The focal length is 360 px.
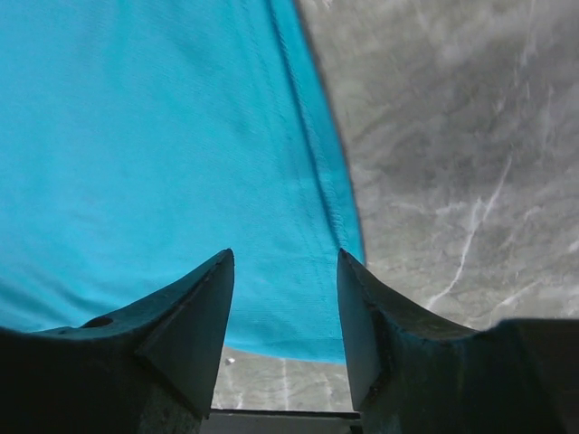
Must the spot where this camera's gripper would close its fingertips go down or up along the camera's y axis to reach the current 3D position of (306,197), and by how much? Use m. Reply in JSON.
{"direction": "up", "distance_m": 0.028}

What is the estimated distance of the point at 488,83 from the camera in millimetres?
135

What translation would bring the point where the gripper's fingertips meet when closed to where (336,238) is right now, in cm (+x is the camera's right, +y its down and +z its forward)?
(2.6, -0.6, 4.3)

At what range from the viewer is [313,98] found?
0.503 feet

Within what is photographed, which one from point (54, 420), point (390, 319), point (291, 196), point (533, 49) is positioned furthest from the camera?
point (291, 196)

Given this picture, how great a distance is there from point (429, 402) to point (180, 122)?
165mm

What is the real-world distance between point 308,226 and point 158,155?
9.0 centimetres

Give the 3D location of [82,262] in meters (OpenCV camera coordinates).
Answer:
(-0.156, 0.035, 0.258)

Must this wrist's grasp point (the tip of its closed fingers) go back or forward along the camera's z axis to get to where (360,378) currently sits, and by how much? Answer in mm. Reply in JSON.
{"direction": "back", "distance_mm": 57}

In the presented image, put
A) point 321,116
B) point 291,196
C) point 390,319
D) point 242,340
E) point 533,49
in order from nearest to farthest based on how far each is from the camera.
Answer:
point 390,319 < point 533,49 < point 321,116 < point 291,196 < point 242,340

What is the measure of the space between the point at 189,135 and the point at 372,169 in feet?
0.304

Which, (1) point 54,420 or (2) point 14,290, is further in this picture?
(2) point 14,290

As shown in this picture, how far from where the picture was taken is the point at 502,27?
12.4 centimetres

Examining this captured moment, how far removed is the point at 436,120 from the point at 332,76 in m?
0.047

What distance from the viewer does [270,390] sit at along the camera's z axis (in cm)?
30.0

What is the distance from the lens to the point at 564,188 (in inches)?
5.87

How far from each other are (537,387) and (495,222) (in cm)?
15.4

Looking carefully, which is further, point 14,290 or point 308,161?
point 14,290

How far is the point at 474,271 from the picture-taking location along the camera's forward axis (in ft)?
0.602

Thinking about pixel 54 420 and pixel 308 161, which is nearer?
pixel 54 420

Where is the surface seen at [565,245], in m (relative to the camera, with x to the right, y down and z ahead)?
(0.125, 0.014, 0.163)

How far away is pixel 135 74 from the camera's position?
0.554 ft

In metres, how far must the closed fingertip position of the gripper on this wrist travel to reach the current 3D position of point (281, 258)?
0.061

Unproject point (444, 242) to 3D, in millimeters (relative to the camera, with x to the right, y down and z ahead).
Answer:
(74, 14, 178)

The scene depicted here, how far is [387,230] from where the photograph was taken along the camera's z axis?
18.2 centimetres

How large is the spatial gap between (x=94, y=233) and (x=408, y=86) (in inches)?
8.48

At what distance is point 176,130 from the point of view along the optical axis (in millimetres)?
180
